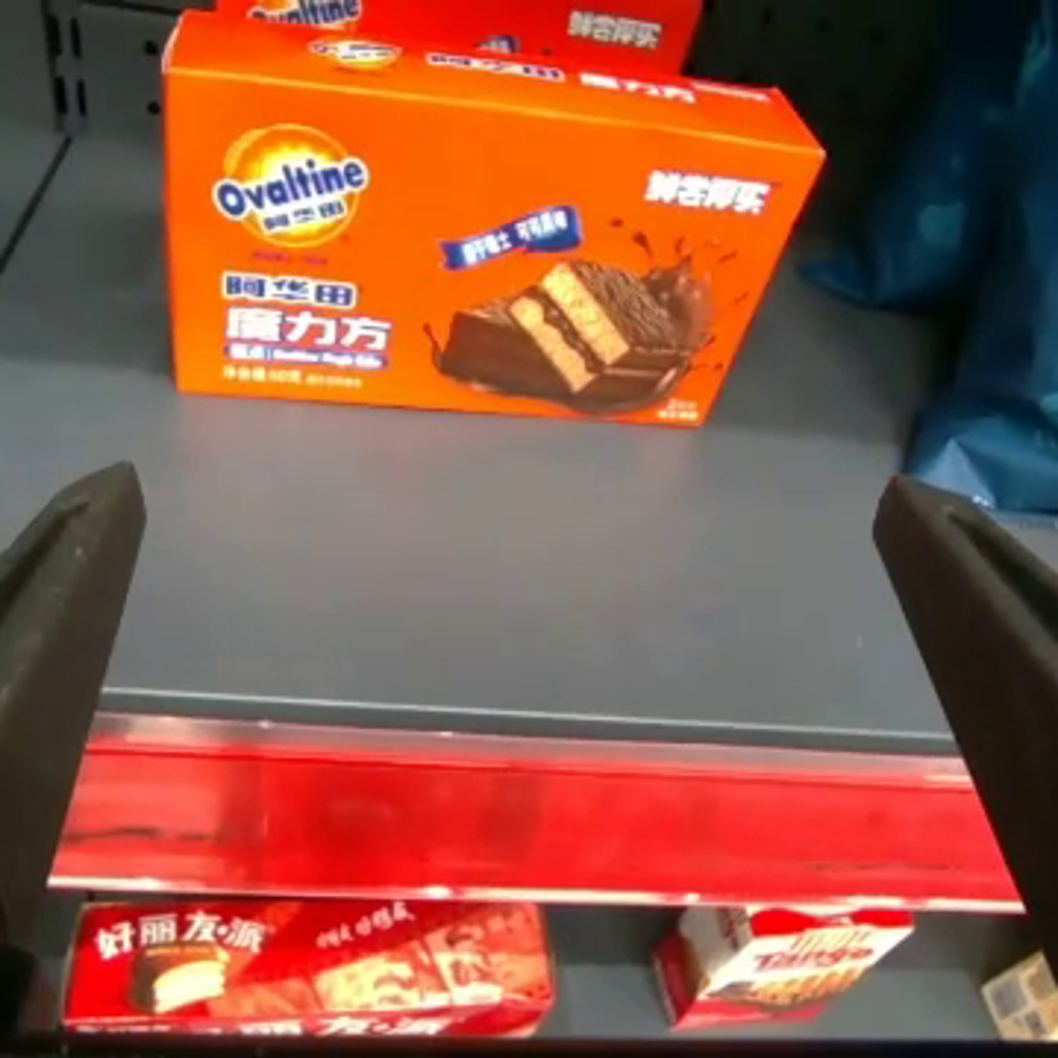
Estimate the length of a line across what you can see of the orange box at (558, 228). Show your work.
True size ~ 17.7 cm
Edge pixels: (167, 201), (783, 244)
Apparent size = sqrt((783 - 167)**2 + (244 - 201)**2) = 617 px
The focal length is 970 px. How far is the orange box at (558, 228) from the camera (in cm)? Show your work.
Distance from the camera = focal length * true size / apparent size = 970 * 17.7 / 617 = 27.8 cm
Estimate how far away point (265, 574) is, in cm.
26.0
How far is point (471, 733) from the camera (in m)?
0.237
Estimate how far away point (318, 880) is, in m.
0.237
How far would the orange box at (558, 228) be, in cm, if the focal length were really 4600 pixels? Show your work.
Distance from the camera = focal length * true size / apparent size = 4600 * 17.7 / 617 = 132.0 cm
